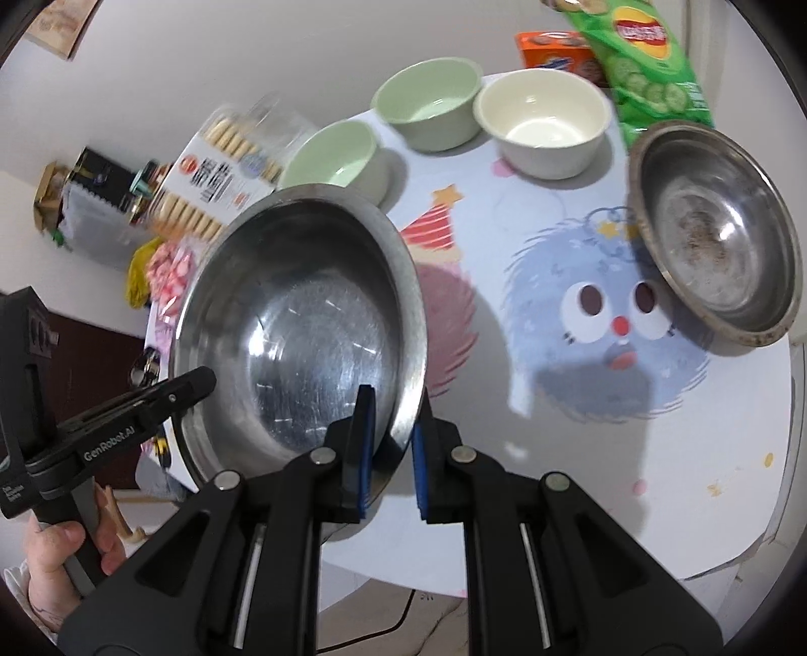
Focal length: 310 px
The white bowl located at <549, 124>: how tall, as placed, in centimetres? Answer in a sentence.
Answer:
The white bowl located at <549, 124> rises 5.8 cm from the work surface.
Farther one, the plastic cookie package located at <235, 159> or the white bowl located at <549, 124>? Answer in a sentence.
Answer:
Checking the plastic cookie package located at <235, 159> against the white bowl located at <549, 124>, the farther from the camera turns out to be the plastic cookie package.
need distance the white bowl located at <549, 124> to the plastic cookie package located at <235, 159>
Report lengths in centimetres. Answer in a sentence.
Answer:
A straight line from the white bowl located at <549, 124> to the plastic cookie package located at <235, 159> would be 37.8 cm long.
